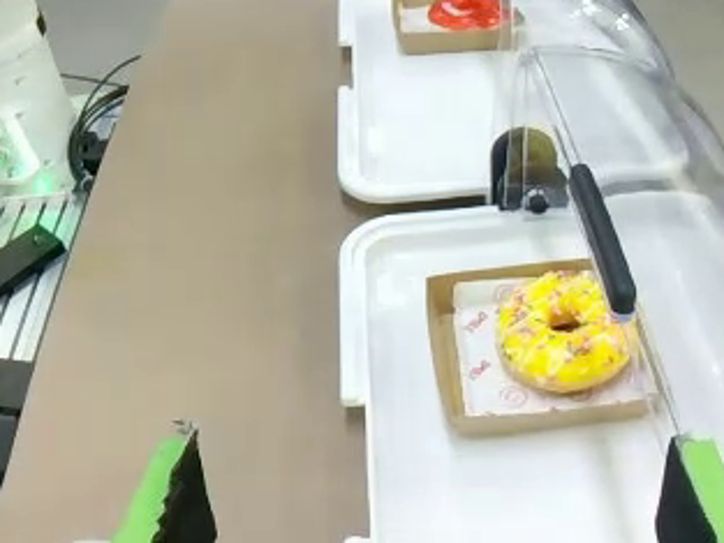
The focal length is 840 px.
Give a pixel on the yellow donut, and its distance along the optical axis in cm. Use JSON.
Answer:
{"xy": [563, 331], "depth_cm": 55.0}

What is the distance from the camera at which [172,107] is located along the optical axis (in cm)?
87.5

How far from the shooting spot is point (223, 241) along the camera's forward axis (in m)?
0.702

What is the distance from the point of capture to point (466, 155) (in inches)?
28.88

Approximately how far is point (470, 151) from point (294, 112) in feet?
0.656

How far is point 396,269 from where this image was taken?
636 mm

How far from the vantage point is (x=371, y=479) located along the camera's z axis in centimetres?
49.1

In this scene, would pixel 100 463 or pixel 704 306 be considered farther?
pixel 100 463

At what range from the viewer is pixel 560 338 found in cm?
54.1

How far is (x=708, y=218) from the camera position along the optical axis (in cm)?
39.7

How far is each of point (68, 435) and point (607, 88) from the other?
0.434 m

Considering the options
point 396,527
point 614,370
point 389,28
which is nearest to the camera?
point 396,527

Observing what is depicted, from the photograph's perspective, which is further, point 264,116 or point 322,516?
point 264,116

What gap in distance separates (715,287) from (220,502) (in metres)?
0.327

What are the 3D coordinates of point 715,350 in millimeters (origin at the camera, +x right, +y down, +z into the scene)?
(148, 34, 329)

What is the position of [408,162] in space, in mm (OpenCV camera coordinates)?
(41, -96, 736)

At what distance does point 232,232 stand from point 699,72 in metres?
2.151

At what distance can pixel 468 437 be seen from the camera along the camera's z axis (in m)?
0.526
